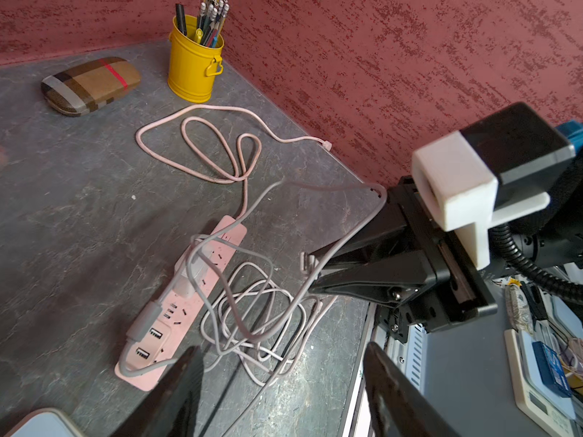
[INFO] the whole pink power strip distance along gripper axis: 12.2 cm.
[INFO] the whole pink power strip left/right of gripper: Left.
